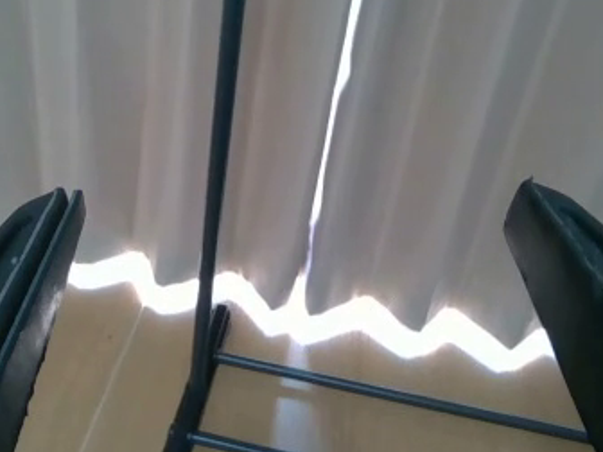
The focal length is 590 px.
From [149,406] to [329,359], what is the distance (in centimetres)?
32.6

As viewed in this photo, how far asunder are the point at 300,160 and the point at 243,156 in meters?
0.101

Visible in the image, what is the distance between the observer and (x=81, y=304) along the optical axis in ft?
3.516

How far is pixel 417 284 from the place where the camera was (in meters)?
1.066

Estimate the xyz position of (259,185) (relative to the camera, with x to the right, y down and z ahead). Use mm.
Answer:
(-77, -70, 1006)

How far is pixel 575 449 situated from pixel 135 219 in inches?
33.47

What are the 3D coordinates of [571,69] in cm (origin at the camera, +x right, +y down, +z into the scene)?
(36.3, -21.4, 83.5)

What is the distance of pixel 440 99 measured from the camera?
878 mm

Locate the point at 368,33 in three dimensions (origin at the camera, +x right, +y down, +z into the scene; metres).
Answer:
(0.088, -0.266, 0.822)

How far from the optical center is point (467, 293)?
108.5 centimetres

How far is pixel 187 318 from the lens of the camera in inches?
42.64

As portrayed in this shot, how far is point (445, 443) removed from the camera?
954 millimetres

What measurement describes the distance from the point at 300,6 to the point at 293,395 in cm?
61.2

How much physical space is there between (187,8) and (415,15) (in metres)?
0.313

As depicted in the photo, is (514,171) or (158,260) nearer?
(514,171)

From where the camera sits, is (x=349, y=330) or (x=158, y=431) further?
(x=349, y=330)

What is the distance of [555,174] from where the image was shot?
0.923 m

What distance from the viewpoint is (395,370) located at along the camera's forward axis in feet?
3.482

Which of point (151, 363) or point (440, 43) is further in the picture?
point (151, 363)

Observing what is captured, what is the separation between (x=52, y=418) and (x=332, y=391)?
45.4 cm

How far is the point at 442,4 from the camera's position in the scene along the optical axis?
0.805 metres
